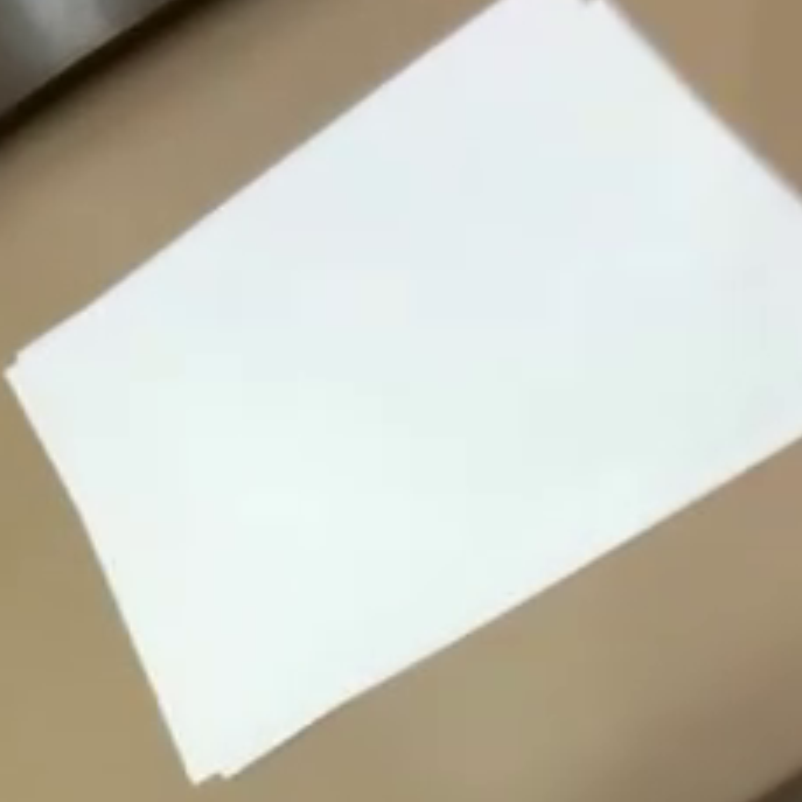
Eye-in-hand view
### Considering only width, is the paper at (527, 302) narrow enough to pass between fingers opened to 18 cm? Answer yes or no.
No

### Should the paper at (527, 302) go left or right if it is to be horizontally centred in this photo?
Left

